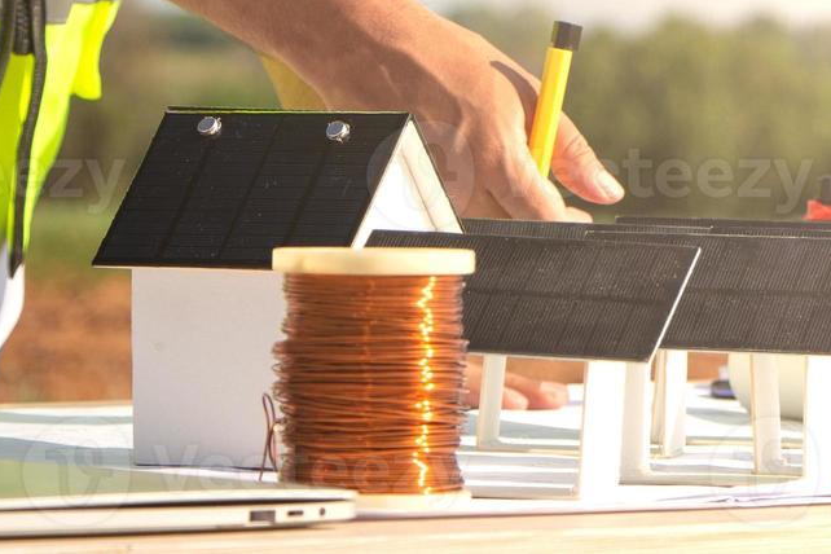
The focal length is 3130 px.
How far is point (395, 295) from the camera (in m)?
1.26
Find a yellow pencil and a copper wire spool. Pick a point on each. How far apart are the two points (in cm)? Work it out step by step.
Yellow pencil: pixel (552, 95), depth: about 159.7 cm
Copper wire spool: pixel (373, 370), depth: about 125.3 cm
Difference in the image plane: about 11.3 cm
Depth difference = 159.7 - 125.3 = 34.4 cm
Distance = sqrt(difference in the image plane^2 + depth difference^2) = sqrt(11.3^2 + 34.4^2) = 36.2 cm
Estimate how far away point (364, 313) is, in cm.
125.8
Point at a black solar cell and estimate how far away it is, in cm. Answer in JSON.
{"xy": [563, 294], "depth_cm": 134.3}
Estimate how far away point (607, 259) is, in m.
1.35
